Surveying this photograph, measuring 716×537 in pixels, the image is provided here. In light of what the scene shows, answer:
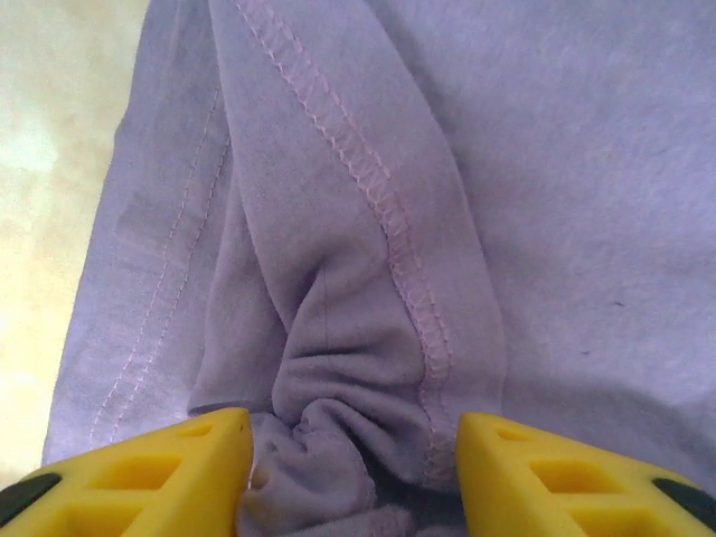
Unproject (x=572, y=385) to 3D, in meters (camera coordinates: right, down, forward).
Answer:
(0.054, 0.028, 0.107)

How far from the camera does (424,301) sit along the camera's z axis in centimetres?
9.9

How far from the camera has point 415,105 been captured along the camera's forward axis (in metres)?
0.098

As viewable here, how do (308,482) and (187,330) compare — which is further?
(187,330)

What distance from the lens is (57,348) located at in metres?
0.133

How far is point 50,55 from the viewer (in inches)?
4.69

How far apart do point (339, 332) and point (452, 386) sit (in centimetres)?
3.0

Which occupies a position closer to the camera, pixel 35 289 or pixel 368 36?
pixel 368 36

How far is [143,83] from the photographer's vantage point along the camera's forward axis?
0.115 metres

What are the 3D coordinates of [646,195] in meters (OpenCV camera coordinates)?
(0.068, -0.018, 0.100)

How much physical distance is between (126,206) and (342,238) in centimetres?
6.4

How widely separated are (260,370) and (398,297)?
1.75 inches

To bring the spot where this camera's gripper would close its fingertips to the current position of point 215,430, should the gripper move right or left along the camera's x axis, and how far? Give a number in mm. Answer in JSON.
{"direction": "left", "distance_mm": 25}

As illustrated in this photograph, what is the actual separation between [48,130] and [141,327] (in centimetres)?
6.1

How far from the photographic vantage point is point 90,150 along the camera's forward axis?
121mm

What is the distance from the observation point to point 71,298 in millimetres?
130

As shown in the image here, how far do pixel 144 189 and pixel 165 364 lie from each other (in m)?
0.049

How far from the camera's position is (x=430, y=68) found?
0.104m

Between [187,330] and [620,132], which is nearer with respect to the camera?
[620,132]

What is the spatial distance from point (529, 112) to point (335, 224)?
52mm

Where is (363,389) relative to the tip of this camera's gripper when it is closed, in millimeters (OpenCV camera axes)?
(2, -8, 4)

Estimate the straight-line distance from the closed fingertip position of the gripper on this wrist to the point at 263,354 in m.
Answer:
0.035

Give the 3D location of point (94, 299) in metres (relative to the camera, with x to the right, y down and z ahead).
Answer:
(-0.074, 0.008, 0.127)

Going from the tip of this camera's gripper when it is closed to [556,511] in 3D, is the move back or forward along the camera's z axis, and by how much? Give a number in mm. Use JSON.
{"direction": "back", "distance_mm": 37}

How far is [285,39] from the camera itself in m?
0.095
